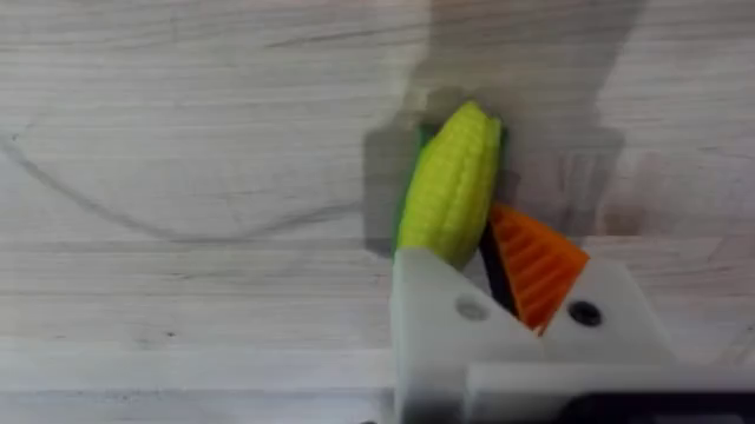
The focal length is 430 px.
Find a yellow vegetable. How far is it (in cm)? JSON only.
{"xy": [454, 177], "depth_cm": 18.1}
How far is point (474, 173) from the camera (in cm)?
18.0
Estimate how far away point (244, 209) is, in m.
0.20
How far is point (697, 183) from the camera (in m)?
0.19
